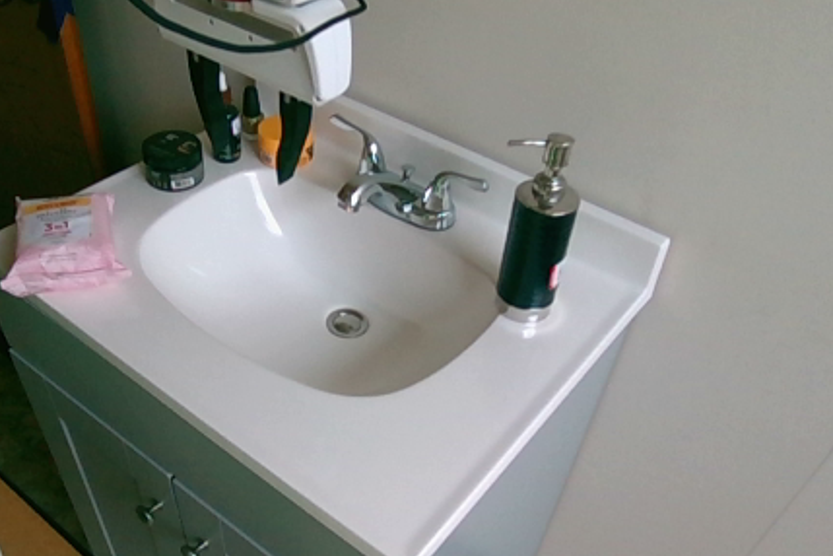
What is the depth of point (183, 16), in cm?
64.5
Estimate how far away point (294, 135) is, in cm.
66.4
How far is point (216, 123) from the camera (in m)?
0.72
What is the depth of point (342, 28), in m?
0.58
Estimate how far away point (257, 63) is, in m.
0.62
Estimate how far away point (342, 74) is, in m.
0.60
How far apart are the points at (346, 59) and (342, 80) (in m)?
0.02
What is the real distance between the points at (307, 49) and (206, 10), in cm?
11.3
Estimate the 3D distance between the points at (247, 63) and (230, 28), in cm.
2.9
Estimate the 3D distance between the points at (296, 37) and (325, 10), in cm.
3.3
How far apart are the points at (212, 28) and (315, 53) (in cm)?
11.6
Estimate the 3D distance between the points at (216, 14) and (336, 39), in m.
0.11
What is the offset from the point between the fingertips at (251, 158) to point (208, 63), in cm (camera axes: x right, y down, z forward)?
-3.1, -7.2, -4.6
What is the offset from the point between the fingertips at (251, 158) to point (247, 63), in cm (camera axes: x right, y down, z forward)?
1.0, -5.4, -9.2
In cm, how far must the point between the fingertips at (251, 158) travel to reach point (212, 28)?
12.4
